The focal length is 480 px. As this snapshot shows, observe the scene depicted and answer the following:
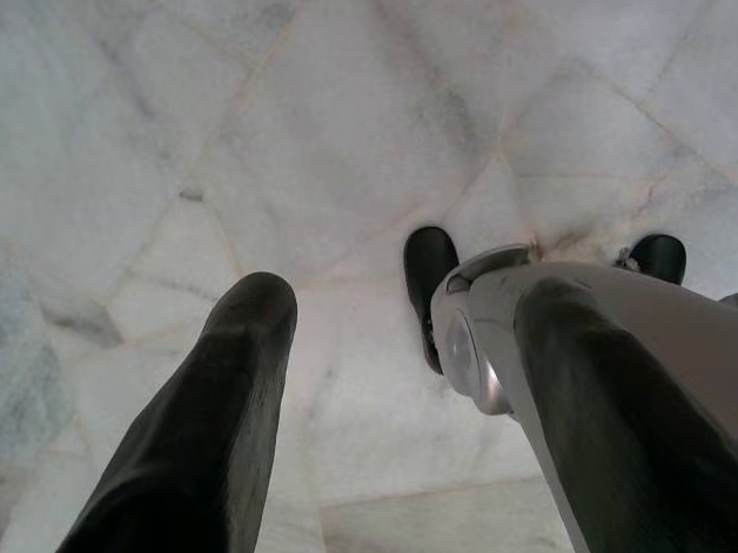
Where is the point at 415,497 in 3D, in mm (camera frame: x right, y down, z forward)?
(66, 316, 678)

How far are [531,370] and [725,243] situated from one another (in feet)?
2.227

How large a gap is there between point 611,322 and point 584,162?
60.1cm

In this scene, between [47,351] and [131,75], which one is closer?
[131,75]

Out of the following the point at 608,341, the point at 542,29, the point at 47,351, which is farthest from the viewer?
the point at 47,351

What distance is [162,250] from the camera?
65.5cm

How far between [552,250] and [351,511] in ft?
1.517

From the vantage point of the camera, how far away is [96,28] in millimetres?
611

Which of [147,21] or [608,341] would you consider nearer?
[608,341]

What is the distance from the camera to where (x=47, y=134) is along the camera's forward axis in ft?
2.083

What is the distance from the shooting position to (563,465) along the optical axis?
8.0 cm

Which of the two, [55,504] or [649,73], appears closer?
[649,73]

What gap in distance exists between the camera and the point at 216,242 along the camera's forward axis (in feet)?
2.134

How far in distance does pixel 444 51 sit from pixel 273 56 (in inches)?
8.62

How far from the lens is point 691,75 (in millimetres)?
591

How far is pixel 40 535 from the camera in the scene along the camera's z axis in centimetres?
71.3

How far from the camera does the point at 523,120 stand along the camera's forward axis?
1.994ft

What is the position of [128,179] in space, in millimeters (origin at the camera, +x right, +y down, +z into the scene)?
(-324, -131, 643)

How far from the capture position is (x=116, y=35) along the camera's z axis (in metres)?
0.612

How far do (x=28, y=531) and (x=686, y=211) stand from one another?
103.3 cm

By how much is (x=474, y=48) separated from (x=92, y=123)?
508 mm

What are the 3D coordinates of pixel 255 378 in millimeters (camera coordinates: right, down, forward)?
(-16, 14, 67)

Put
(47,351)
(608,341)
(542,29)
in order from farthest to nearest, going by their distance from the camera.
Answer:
(47,351) → (542,29) → (608,341)
